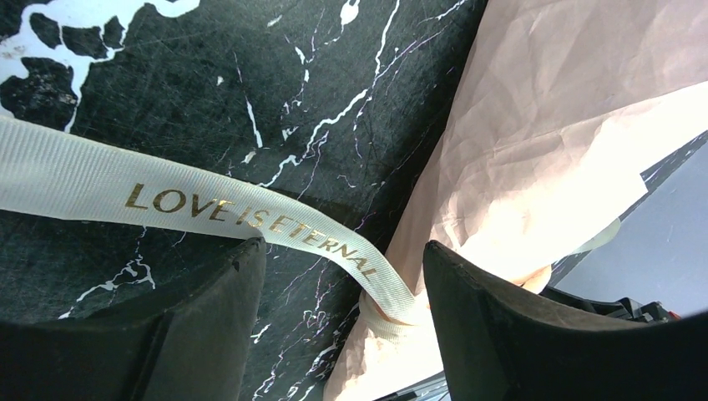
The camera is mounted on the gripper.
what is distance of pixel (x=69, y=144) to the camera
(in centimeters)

8.8 centimeters

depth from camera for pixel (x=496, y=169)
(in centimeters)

13.5 centimeters

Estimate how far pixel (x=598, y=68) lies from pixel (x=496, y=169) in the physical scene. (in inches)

1.7 inches

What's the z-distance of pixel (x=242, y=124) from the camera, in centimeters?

11.2 centimeters

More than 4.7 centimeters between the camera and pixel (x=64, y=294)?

yes

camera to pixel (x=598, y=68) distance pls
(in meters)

0.109 meters

